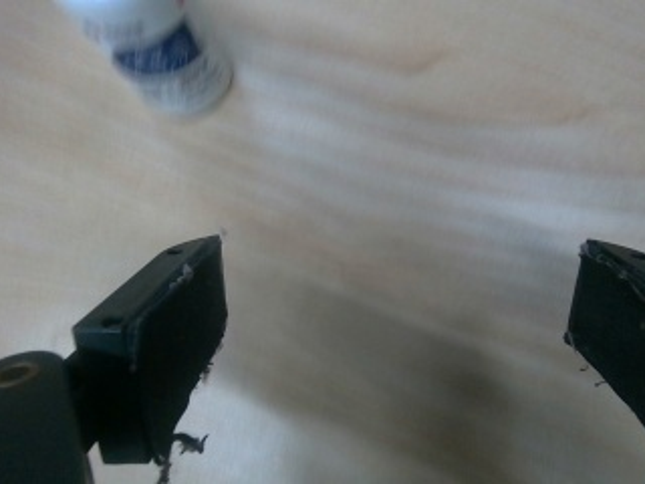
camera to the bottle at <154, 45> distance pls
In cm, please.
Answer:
11.2
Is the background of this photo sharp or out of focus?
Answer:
Blurry and out of focus
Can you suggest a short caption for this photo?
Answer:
Open black gripper above a wooden surface
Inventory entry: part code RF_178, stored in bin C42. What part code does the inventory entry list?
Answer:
The part code listed is RF_178.
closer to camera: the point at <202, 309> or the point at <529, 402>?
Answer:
point at <202, 309>
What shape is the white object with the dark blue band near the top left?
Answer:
It looks like a cylinder with a rounded end.
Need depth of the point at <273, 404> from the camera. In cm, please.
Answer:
12.2
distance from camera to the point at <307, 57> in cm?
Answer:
14.5
